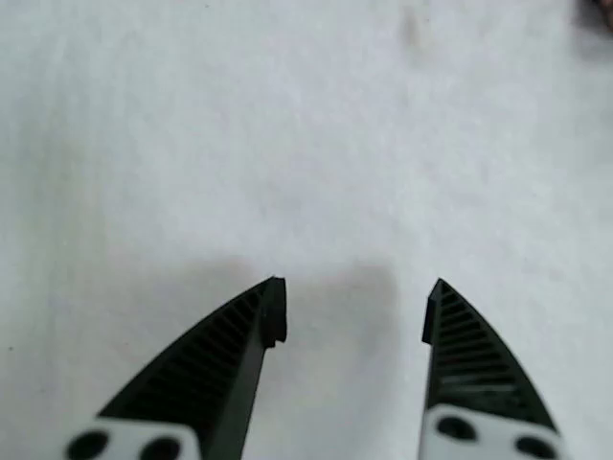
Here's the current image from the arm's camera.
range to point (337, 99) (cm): 14.8
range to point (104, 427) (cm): 7.6
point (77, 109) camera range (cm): 15.6
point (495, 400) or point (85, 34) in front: point (495, 400)
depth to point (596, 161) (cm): 13.8
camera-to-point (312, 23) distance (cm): 15.2
